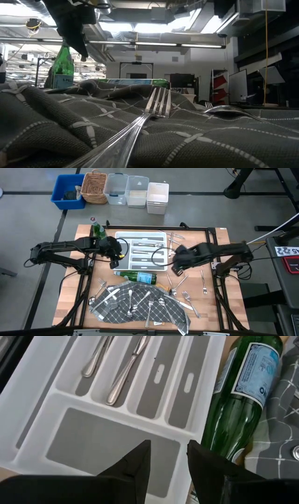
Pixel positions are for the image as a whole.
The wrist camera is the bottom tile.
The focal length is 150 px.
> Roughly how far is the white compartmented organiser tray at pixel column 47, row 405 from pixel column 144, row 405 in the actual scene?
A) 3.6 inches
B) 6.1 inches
B
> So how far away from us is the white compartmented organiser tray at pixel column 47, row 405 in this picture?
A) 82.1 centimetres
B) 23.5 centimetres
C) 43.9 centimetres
B
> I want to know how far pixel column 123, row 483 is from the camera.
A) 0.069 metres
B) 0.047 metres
B
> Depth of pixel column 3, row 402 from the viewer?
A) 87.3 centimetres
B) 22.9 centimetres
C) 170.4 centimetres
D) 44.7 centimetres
B
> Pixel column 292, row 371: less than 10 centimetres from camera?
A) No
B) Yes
A
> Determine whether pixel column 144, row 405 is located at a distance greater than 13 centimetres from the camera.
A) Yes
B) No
A
